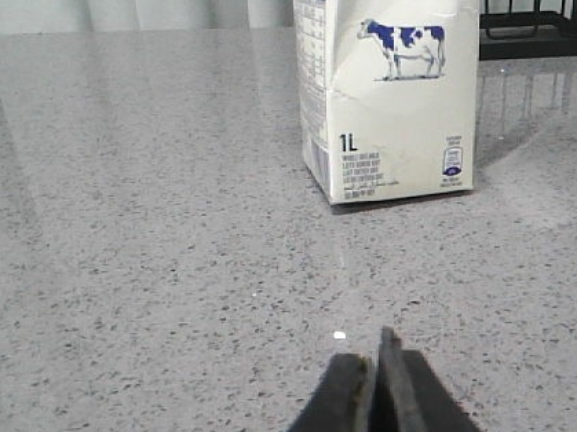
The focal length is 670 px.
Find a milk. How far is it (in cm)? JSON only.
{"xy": [386, 13], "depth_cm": 28.8}
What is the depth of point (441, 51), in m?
0.300
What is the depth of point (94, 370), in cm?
22.7
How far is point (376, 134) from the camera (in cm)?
30.9
